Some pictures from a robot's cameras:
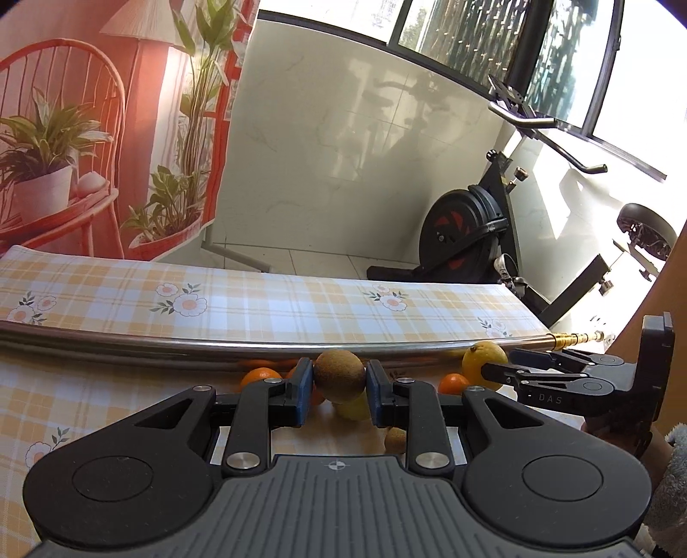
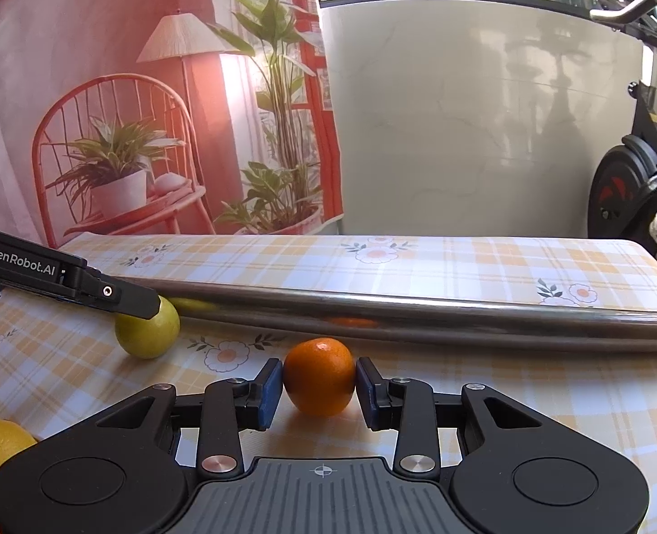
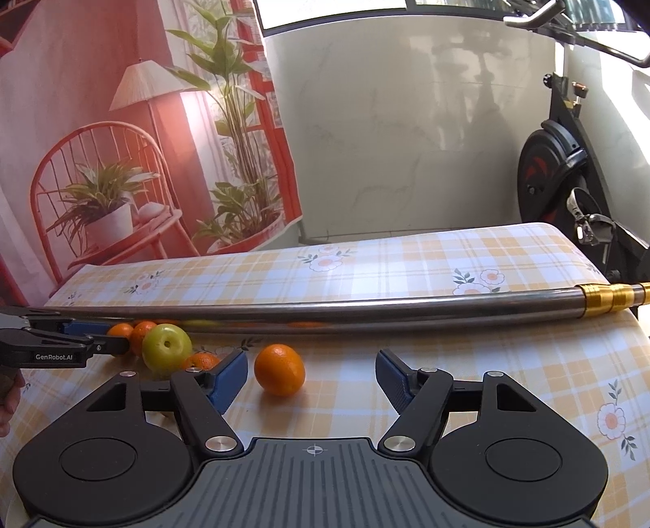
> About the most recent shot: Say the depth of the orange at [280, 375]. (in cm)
20.3 centimeters.
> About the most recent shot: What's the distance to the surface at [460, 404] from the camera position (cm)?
7.8 centimeters.
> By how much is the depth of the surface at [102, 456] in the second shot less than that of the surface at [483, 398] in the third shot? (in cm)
2.1 centimeters.
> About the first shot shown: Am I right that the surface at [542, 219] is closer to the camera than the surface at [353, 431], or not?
No.
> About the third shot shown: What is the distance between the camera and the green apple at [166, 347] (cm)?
23.5 centimeters.
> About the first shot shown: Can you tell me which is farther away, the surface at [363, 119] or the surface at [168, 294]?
The surface at [363, 119].
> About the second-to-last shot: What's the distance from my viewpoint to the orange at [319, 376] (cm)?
12.8 centimeters.
